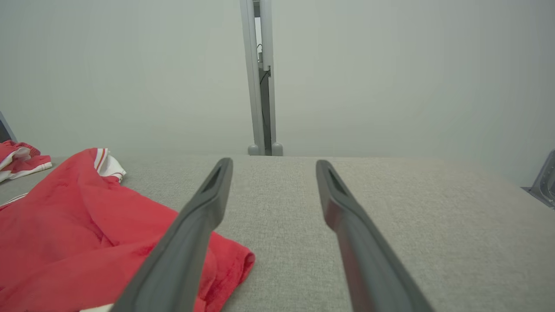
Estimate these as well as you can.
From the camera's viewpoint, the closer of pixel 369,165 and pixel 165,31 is pixel 369,165.
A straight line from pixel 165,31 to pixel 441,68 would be eighty centimetres long.
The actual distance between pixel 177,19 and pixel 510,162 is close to one hundred seventeen centimetres.
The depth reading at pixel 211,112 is seventy centimetres.
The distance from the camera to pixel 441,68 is fifty-nine centimetres.
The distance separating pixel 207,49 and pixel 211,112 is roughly eighteen centimetres.
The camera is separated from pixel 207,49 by sixty-one centimetres.
